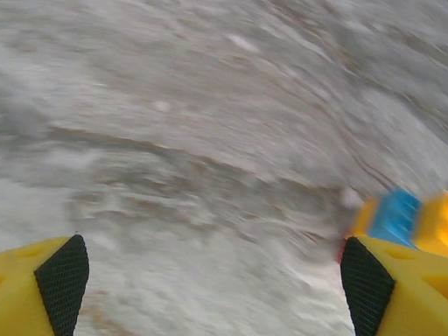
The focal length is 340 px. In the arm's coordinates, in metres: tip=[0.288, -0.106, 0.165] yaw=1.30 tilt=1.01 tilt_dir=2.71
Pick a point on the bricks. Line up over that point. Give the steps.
Bricks: pixel (395, 216)
Where the gripper would land: (155, 299)
Gap right in the picture: about 0.129 m
Gap up in the picture: about 0.041 m
Picture right, in the arm's axes = (cos(yaw), sin(yaw)) = (cos(1.30), sin(1.30)) = (0.267, 0.964)
Picture up, in the arm's axes = (-sin(yaw), cos(yaw)) = (-0.964, 0.267)
Move = gap right * picture right + gap up * picture up = 0.129 * (0.267, 0.964) + 0.041 * (-0.964, 0.267) = (-0.005, 0.135) m
New position = tip + move = (0.288, -0.106) + (-0.005, 0.135) = (0.283, 0.029) m
Distance to move = sqrt((-0.005)^2 + 0.135^2) = 0.135 m
Lined up to begin with (within 0.02 m)? 0.135 >= 0.02, so no
